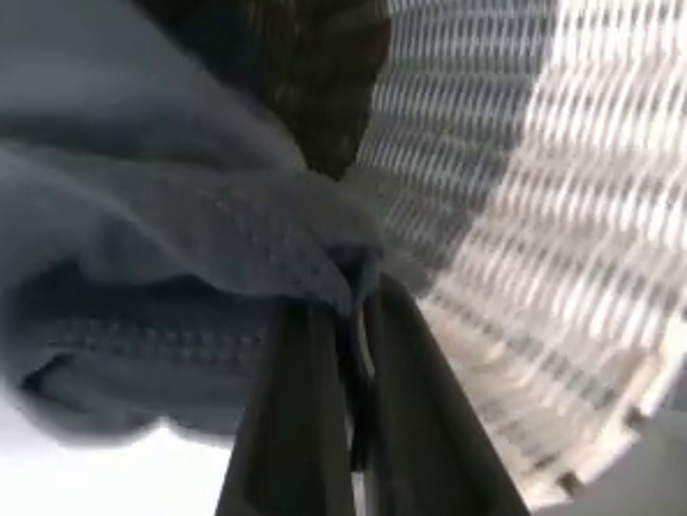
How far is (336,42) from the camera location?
0.539 m

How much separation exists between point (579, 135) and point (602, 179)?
0.029 meters

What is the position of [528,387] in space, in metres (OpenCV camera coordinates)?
(0.075, 0.054, 0.316)

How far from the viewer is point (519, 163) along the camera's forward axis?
0.389 metres

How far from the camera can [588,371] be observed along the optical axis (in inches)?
12.05

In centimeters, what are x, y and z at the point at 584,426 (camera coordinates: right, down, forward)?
(9.1, 6.5, 29.1)

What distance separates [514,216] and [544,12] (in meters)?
0.103

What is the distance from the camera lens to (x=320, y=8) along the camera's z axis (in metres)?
0.545

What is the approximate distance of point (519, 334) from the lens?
1.112 ft

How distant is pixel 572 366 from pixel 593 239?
0.059 metres

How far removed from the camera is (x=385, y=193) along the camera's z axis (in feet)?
1.554

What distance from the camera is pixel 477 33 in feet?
1.412

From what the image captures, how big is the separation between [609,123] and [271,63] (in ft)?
1.009

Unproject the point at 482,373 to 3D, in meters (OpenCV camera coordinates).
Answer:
(0.060, 0.051, 0.334)

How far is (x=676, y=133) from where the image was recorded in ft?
1.037

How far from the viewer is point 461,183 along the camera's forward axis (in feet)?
1.375
